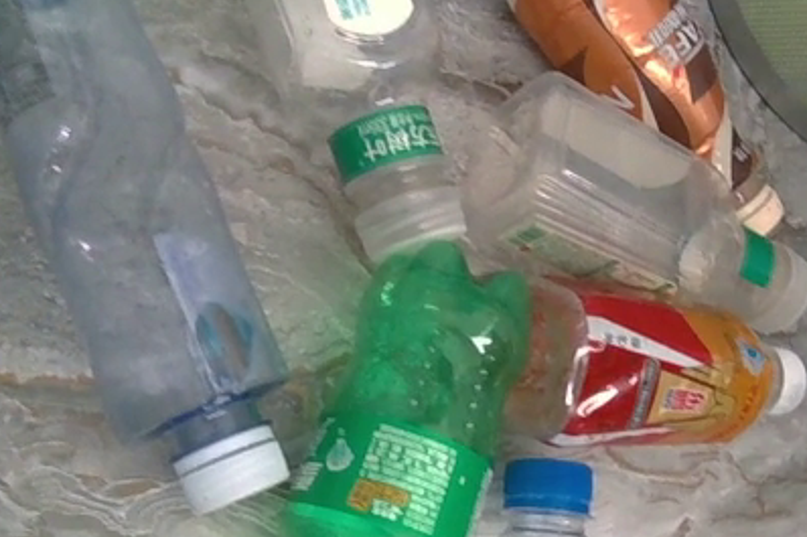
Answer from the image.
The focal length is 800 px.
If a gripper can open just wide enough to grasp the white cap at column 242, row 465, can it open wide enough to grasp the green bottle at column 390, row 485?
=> No.
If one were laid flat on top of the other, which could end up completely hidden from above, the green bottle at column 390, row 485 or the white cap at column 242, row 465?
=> The white cap.
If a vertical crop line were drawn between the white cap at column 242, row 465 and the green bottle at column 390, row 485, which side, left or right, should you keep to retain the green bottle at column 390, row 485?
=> Right.
